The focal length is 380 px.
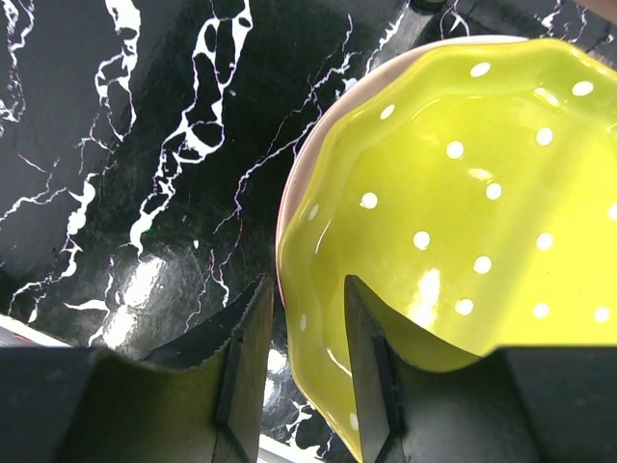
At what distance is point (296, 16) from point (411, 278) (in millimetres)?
150

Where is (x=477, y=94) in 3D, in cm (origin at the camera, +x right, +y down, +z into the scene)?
(6.9, -5.9, 15.5)

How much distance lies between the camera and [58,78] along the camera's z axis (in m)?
0.196

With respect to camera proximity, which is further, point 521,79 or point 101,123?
point 101,123

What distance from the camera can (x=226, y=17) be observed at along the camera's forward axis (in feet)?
0.652

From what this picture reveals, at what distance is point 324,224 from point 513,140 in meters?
0.089

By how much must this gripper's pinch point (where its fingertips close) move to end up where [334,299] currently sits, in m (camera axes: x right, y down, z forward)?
(0.011, 0.007, 0.008)

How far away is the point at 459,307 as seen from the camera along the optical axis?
0.541 feet

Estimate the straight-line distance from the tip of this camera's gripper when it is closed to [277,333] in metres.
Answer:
0.072

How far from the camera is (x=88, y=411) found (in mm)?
33

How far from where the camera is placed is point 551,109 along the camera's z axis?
0.160 metres

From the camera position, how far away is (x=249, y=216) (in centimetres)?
20.6

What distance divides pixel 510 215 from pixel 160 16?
0.200 meters

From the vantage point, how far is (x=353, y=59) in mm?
203

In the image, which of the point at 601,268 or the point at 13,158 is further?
the point at 13,158

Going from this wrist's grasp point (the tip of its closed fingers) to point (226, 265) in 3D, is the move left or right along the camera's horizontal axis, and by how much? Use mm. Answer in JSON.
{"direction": "left", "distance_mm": 45}

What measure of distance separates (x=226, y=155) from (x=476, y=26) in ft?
0.508

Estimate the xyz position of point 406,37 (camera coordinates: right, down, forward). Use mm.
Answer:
(51, -108, 204)

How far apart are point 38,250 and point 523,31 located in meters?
0.291

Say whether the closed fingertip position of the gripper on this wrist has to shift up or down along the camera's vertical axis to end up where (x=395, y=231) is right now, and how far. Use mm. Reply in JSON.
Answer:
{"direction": "up", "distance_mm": 21}

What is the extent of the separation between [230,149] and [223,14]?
0.232 feet

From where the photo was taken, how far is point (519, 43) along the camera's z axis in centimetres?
14.5

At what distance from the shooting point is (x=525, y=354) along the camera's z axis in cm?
3.4

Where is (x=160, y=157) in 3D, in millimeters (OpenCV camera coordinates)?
(-81, -42, 201)
